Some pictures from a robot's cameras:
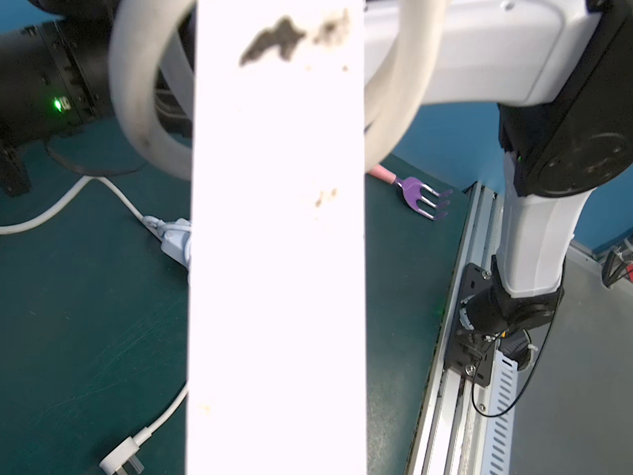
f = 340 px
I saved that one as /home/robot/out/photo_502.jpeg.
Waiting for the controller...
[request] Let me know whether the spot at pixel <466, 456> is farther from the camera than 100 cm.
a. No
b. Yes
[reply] a
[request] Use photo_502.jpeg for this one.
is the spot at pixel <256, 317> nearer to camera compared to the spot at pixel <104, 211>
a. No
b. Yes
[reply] b
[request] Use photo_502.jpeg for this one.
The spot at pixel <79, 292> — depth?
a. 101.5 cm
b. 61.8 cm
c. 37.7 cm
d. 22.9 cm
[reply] c
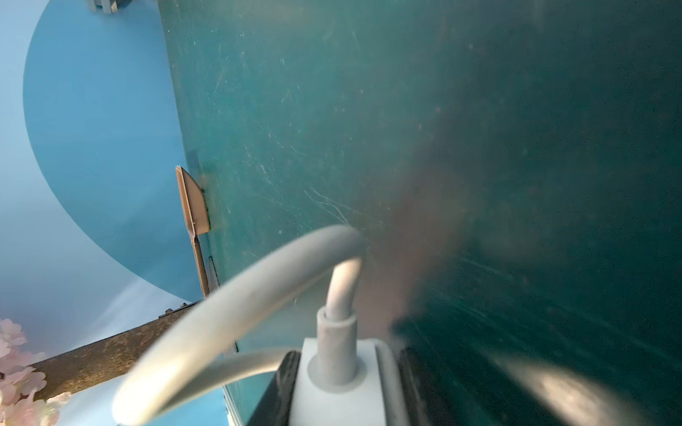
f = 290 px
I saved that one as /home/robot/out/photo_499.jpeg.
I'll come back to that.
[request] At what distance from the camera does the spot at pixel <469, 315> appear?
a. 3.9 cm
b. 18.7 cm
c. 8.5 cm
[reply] c
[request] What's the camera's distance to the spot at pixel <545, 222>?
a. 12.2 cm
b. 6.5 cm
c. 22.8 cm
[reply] b
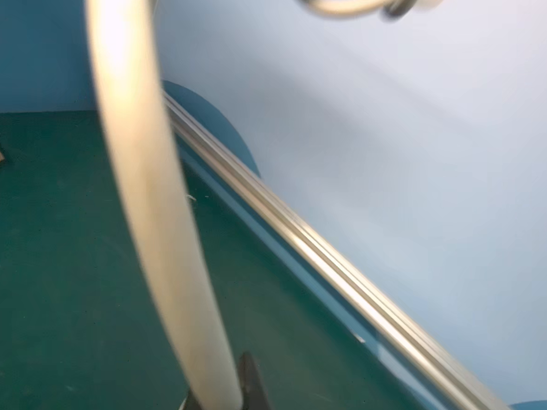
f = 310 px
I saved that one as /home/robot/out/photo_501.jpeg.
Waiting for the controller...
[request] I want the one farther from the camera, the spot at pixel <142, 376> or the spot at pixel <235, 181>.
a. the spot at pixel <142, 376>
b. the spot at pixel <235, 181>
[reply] b
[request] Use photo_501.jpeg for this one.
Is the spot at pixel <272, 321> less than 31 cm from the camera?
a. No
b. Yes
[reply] a
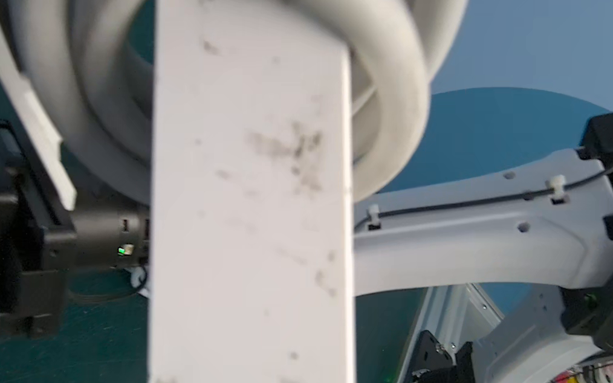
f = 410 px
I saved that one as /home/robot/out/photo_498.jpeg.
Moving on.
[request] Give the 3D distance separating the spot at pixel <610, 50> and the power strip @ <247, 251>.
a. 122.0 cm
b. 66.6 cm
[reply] b
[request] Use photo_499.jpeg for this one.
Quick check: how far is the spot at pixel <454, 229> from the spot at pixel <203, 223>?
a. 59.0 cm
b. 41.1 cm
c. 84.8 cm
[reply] b
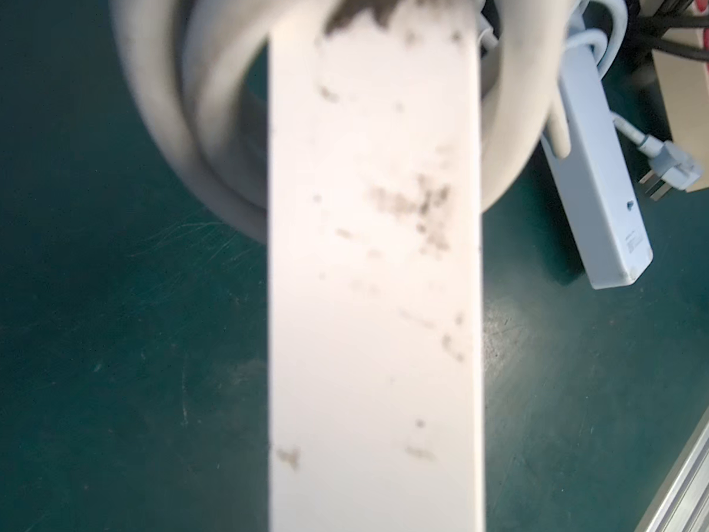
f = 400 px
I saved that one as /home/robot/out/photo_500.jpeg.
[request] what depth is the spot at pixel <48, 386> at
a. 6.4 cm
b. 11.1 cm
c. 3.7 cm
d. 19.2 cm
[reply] d
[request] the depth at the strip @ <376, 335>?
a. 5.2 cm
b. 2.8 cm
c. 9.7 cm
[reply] a
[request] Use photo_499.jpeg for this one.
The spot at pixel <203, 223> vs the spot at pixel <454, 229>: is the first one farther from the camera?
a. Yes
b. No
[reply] a
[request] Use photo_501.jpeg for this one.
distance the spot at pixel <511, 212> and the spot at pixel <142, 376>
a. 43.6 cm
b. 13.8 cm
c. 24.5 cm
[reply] a
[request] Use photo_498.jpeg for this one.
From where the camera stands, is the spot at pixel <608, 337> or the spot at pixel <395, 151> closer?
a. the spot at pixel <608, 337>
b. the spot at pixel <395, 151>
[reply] b
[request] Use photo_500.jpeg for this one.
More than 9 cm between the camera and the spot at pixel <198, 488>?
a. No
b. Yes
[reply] b
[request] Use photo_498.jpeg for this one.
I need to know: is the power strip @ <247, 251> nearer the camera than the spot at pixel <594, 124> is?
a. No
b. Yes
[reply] b
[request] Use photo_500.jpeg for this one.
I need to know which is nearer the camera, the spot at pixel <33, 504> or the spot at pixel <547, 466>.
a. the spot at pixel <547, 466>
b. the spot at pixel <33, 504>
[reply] b
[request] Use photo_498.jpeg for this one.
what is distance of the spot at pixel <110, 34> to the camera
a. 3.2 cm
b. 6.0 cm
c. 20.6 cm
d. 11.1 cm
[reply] b
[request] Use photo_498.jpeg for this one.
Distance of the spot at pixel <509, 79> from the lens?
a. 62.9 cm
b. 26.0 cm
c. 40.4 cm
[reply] a
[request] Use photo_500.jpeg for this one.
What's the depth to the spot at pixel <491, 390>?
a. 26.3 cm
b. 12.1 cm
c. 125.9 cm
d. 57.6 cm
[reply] a
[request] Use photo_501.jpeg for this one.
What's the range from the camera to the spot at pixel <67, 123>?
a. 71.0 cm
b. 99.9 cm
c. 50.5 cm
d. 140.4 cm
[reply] c
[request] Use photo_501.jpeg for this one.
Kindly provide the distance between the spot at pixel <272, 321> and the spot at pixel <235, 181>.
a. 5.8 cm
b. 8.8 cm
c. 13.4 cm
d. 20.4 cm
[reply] d
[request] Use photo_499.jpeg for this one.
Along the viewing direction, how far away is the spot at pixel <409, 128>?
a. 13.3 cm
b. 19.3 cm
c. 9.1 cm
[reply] c
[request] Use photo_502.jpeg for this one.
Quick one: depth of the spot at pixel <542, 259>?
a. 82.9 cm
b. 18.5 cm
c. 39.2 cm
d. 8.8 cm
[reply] c
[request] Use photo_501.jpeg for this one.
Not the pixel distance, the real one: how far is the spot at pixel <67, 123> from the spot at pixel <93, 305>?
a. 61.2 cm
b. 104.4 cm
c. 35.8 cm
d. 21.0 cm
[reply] c
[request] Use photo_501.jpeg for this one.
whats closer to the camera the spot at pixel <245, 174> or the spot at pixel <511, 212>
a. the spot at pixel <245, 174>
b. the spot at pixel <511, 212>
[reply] b
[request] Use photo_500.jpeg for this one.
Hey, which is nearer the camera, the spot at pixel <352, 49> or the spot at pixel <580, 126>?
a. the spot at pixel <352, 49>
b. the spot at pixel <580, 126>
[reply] a
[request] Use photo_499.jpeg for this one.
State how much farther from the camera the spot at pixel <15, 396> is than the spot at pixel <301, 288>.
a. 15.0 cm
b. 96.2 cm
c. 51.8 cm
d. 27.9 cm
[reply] d
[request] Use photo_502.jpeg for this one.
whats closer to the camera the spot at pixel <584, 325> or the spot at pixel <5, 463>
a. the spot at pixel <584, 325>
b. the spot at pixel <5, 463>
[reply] b
